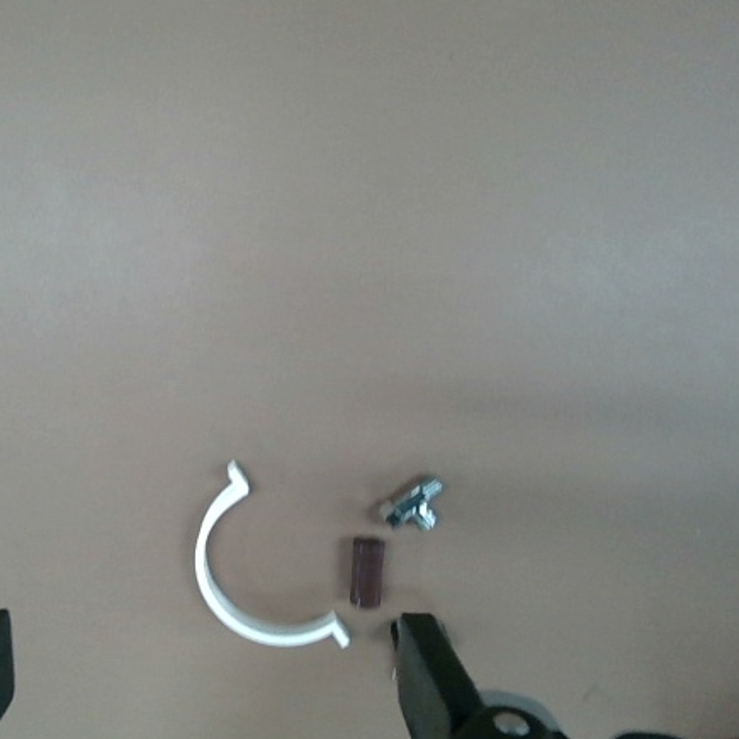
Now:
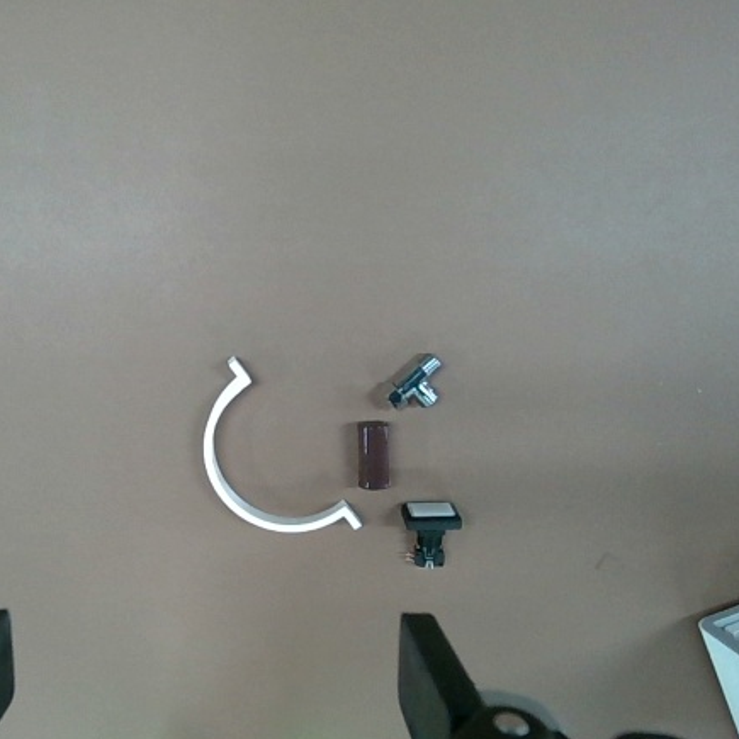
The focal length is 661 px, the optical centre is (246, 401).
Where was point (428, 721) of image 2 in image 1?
on the gripper
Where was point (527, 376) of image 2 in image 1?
[527, 504]
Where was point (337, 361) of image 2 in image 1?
[337, 474]
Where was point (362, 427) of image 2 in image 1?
[358, 543]
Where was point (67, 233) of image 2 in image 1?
[73, 325]
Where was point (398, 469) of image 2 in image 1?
[391, 588]
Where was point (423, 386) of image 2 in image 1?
[422, 508]
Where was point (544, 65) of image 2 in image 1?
[565, 201]
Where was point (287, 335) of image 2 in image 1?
[289, 445]
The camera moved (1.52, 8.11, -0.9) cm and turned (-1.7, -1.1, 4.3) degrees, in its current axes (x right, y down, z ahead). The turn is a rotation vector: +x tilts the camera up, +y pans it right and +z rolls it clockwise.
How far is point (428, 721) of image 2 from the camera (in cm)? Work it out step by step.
Match in image 1: it moves with the camera, so can't triangulate
Depth by eye ≈ 12.6 cm
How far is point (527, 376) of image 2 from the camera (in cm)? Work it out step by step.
Match in image 1: (527, 504)
Lens distortion: small
Without the rotation = (527, 504) rotated by (1.7, 1.1, -4.3) degrees = (547, 463)
Shift in y = 463 - 376 = 87 px
Pixels from centre = 463 - 401 = 62 px
Depth = (focal length × move down - pixels from centre × move ahead) / shift = (661 × 8.11 - 62 × (-0.9)) / 87 = (5360.71 - (-55.8)) / 87 = 5416.51 / 87 = 62.3 cm
